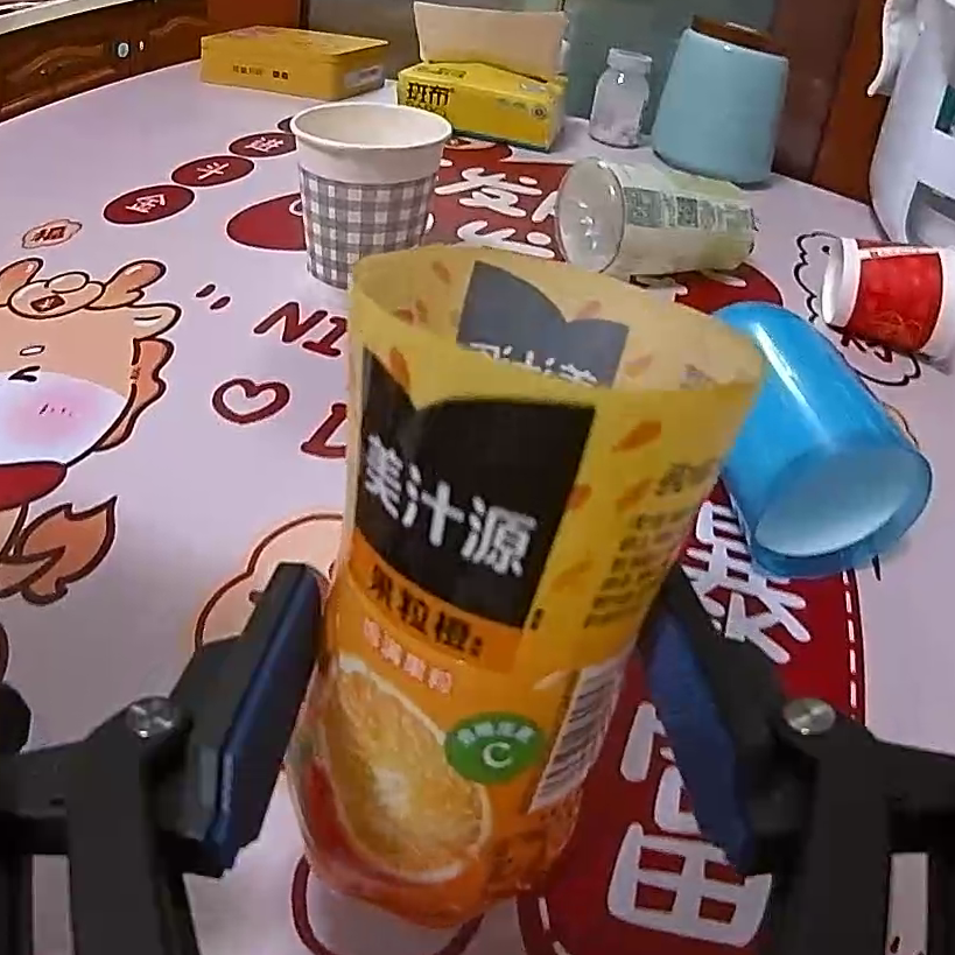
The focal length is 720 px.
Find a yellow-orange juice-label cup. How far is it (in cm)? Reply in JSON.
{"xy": [475, 580], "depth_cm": 8.6}
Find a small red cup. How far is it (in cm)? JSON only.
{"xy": [894, 294], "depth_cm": 34.9}
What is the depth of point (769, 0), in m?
0.600
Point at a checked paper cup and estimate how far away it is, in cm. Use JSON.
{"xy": [369, 189], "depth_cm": 29.0}
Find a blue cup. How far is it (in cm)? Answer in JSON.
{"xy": [819, 446], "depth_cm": 20.3}
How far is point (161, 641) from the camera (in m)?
0.182
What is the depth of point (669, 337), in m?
0.113
